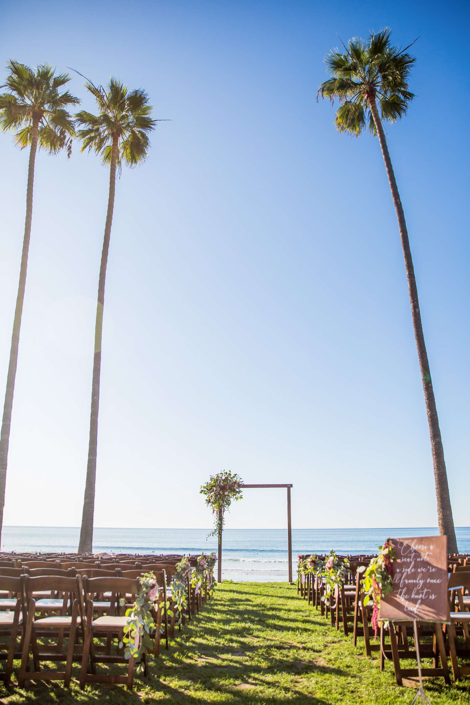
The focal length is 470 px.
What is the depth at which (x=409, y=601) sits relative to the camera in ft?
13.8

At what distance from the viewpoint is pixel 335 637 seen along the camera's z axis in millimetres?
6543

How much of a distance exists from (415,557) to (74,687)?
3.33 m

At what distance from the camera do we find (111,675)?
14.3 ft

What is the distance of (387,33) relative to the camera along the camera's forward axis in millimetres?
13875

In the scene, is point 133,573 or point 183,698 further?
point 133,573

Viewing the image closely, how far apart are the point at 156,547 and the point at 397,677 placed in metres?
57.1

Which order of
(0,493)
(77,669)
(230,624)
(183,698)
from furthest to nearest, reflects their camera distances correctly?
(0,493), (230,624), (77,669), (183,698)

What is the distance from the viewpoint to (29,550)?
5325cm

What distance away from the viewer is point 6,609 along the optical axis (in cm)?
516

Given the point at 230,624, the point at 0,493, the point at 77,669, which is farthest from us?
the point at 0,493

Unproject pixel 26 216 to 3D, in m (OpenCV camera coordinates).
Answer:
(-6.75, -4.40, 15.38)

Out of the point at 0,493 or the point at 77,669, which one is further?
the point at 0,493

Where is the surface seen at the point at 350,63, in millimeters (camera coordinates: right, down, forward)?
(3546, -8877, 14602)

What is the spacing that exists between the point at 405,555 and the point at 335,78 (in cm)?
1485

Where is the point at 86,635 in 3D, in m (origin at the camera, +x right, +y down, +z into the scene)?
(-1.34, 2.55, 4.28)

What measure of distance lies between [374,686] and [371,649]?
1.55 meters

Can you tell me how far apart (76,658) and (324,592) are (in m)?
5.51

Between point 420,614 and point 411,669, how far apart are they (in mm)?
921

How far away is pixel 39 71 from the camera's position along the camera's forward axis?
15516 mm

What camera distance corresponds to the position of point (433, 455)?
1104cm

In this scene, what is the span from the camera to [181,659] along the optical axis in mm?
5406

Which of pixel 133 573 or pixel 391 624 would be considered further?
pixel 133 573
